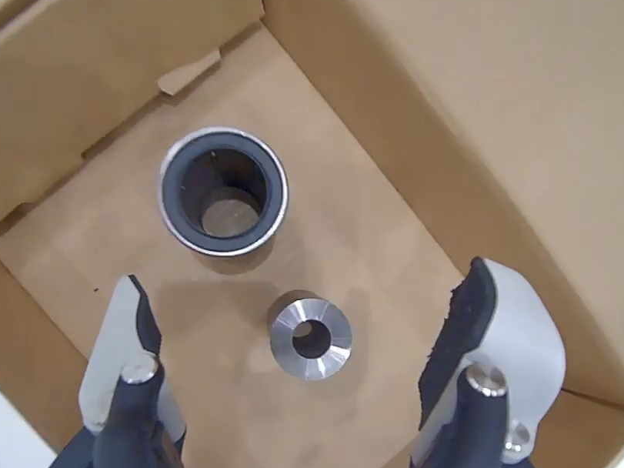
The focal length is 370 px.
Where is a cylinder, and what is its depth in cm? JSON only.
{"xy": [221, 182], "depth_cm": 17.6}
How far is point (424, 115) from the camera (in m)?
0.151
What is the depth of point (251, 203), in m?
0.204
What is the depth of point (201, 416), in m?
0.208
